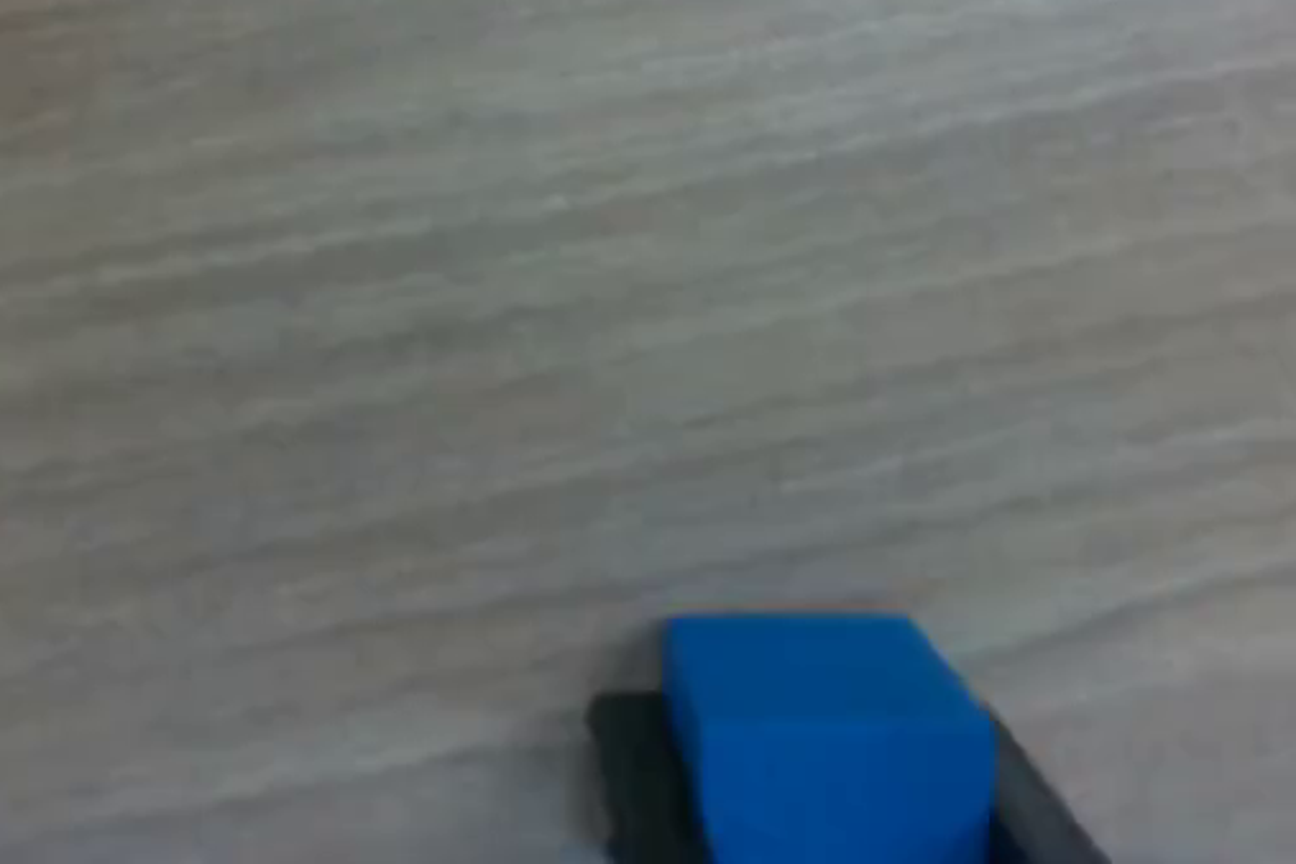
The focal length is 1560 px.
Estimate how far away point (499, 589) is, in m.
0.160
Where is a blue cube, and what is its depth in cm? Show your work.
Pixel: (832, 742)
Edge pixels: (678, 740), (993, 740)
Apparent size = 993 − 678 = 315 px
Actual size ≈ 2.7 cm
Distance from the camera = focal length × actual size / apparent size = 1560 × 2.7 / 315 = 13.4 cm
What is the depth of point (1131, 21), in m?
0.156
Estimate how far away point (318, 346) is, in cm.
15.5
